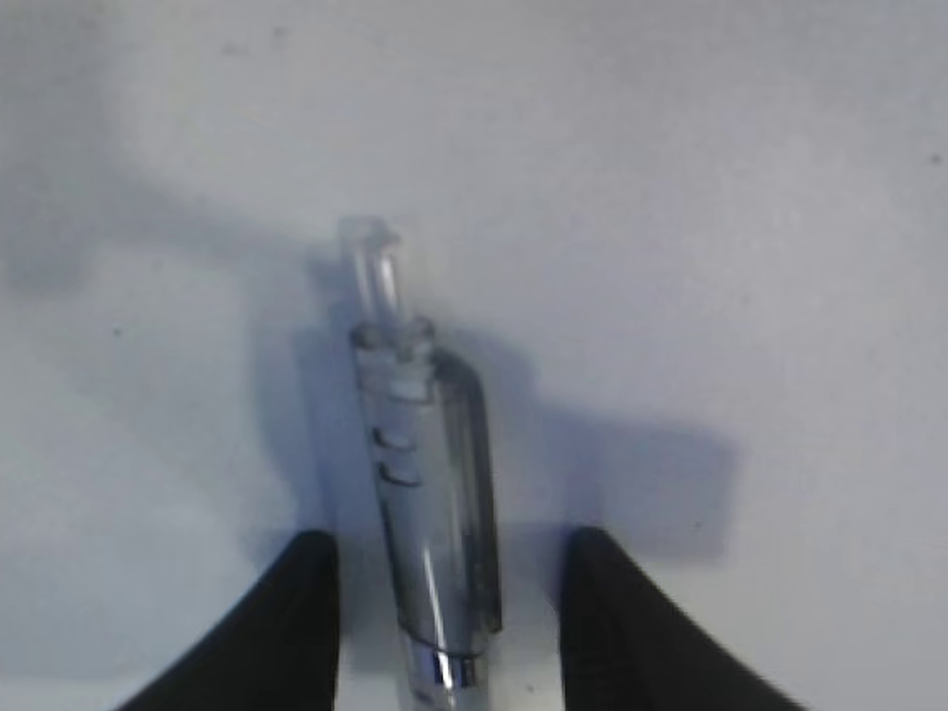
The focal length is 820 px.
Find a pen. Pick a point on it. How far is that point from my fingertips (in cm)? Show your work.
Where the fingertips would meet: pixel (451, 590), depth ≈ 12.0 cm
Pen: pixel (422, 393), depth ≈ 9.9 cm
Forward = object depth - fingertip depth = 9.9 - 12.0 = -2.1 cm
Right of the fingertips ≈ -0.4 cm
Down from the fingertips ≈ -2.9 cm
Total distance = √(forward² + right² + down²) = √((-2.1)² + (-0.4)² + (-2.9)²) = 3.6 cm
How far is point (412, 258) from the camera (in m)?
0.10
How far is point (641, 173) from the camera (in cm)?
9.7
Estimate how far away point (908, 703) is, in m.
0.13
